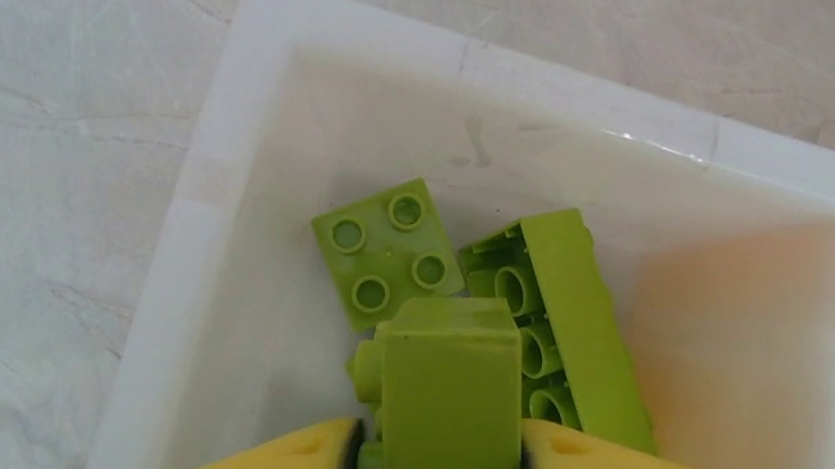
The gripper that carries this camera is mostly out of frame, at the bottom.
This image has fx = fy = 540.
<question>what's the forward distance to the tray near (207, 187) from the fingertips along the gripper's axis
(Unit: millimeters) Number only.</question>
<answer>9</answer>
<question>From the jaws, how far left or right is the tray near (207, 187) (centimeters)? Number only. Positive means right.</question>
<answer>-3.5</answer>
